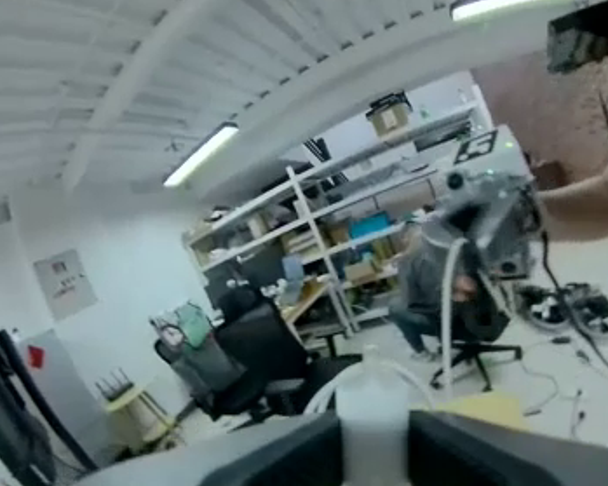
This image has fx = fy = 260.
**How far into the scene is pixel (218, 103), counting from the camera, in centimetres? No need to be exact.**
I'd say 264 centimetres.

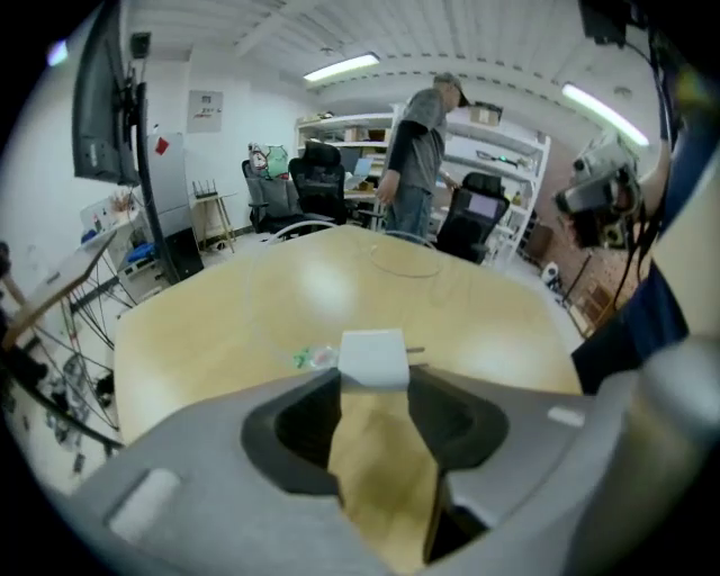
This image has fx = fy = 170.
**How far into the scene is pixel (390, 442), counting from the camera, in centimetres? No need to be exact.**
I'd say 10 centimetres.

